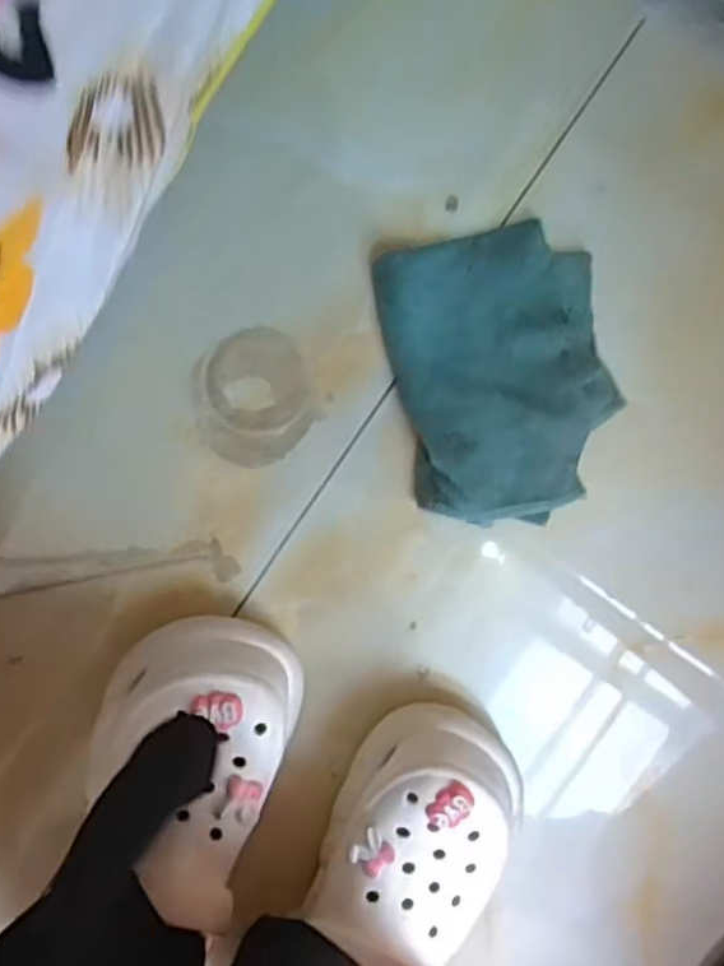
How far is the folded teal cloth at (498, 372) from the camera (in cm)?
46.8
